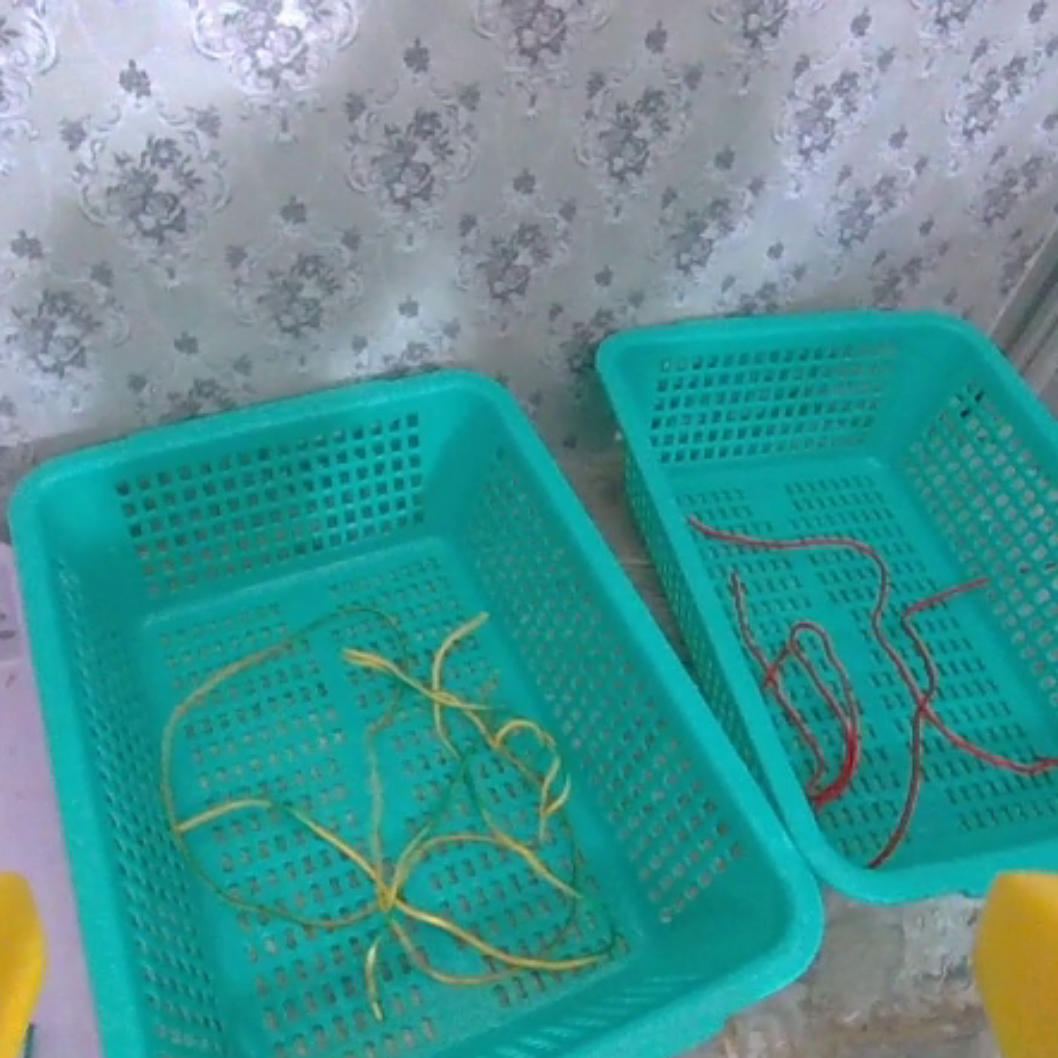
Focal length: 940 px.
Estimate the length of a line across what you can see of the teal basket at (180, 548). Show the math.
Real size: about 26.3 cm
Edges: (66, 829), (707, 710)
Size in the image = sqrt((707 - 66)^2 + (829 - 710)^2) = 652 px
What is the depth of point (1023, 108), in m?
0.547
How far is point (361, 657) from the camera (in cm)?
51.6
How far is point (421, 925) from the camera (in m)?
0.440
